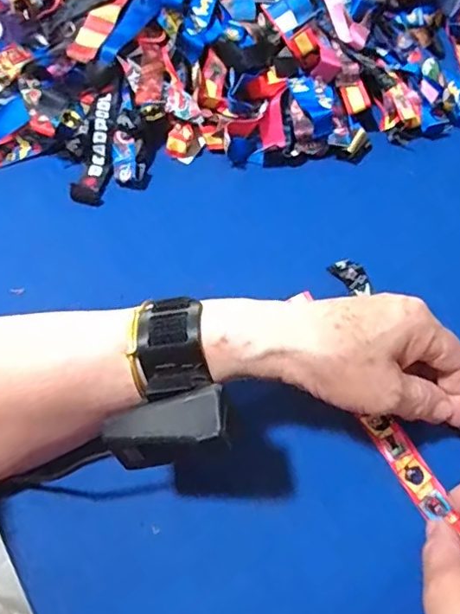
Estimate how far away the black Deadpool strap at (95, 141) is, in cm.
45.2
